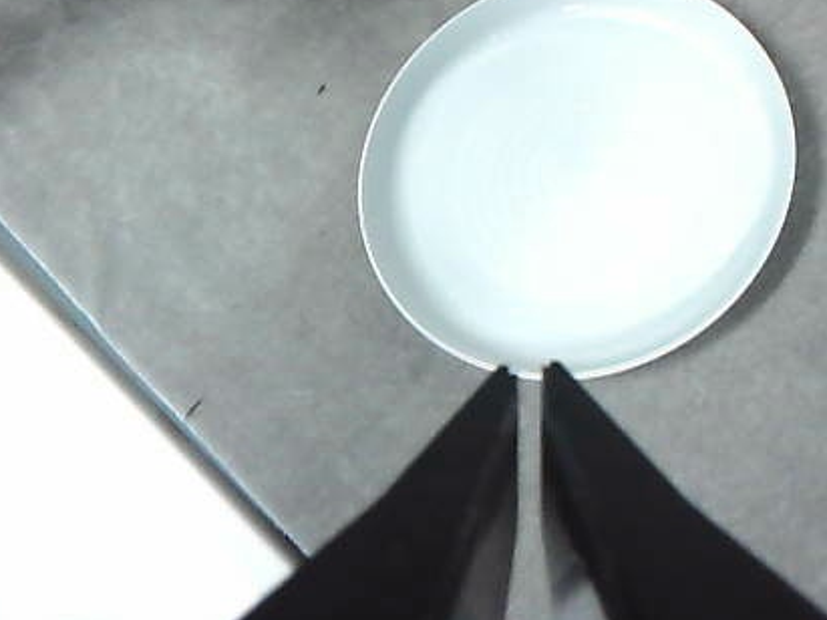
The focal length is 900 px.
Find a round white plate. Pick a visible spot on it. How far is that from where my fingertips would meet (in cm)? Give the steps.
Where the fingertips would meet: pixel (532, 394), depth ~ 12.3 cm
Round white plate: pixel (578, 178), depth ~ 38.9 cm
Ahead = object depth - fingertip depth = 38.9 - 12.3 = 26.6 cm
Right of the fingertips ~ 2.2 cm
Down from the fingertips ~ -2.9 cm
Straight-line distance = sqrt(ahead**2 + right**2 + down**2) = sqrt(26.6**2 + 2.2**2 + (-2.9)**2) = 26.8 cm
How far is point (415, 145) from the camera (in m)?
0.413
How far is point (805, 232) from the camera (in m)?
0.358
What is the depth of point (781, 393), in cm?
33.6
